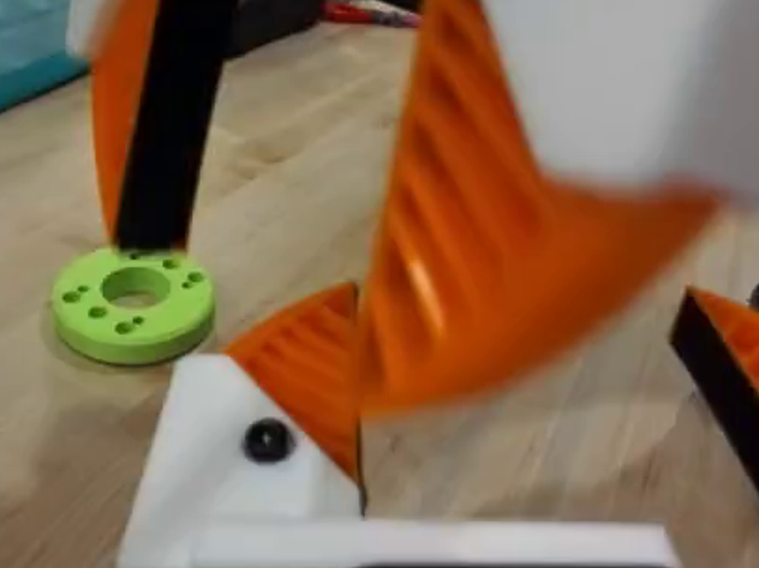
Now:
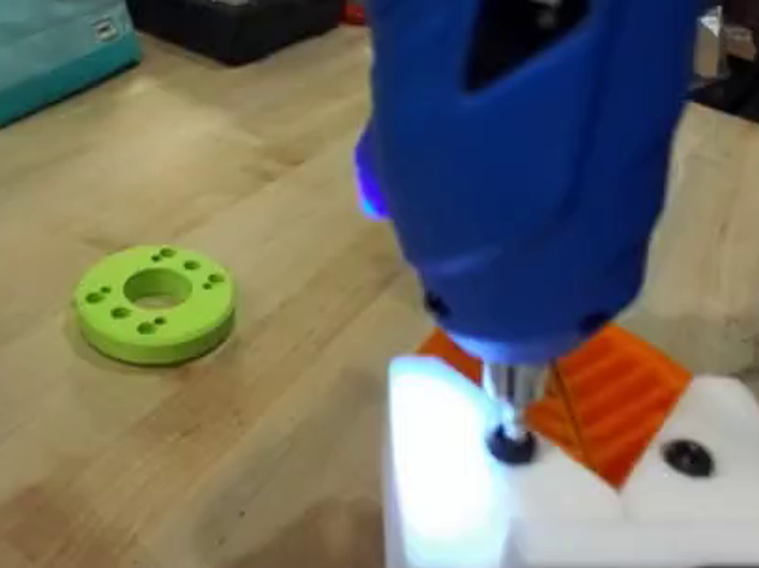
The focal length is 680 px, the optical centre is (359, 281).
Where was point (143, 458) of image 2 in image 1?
[120, 460]
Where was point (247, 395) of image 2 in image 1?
hidden
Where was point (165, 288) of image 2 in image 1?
[143, 287]
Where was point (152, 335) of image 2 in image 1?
[130, 335]
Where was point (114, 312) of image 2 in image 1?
[92, 312]
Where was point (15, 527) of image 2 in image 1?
out of view
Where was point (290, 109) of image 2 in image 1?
[270, 106]
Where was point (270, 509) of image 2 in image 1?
hidden
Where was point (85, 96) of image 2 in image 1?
[60, 91]
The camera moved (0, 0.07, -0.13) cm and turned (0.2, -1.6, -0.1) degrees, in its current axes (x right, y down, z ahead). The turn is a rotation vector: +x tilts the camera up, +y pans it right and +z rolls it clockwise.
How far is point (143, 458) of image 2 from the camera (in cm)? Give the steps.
Same point in image 1: (120, 460)
Lens distortion: small
Without the rotation = (120, 460) rotated by (-0.2, 1.6, 0.1) degrees = (141, 460)
Disparity in x = 141 − 143 = -2 px, too small to triangulate
Depth by eye ≈ 32.4 cm
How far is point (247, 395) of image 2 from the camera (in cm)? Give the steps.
Same point in image 1: hidden, so can't triangulate
Depth by eye ≈ 36.7 cm
